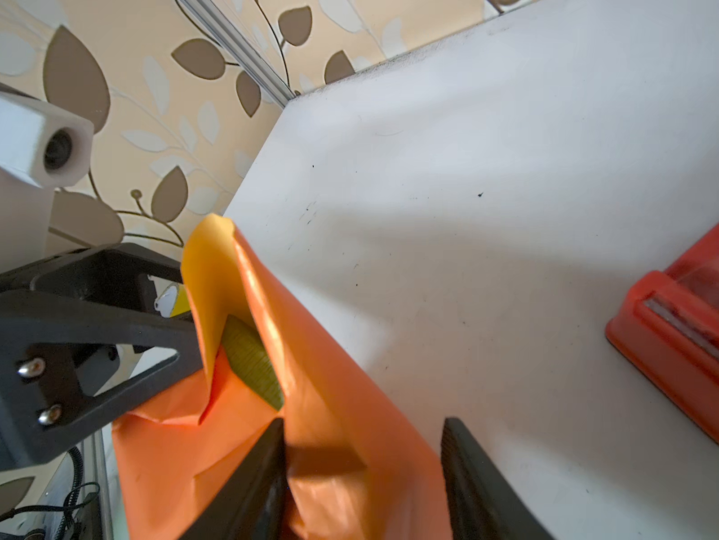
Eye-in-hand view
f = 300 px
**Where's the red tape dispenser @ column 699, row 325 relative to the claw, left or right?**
right

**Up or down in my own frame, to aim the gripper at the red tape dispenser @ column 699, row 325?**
up

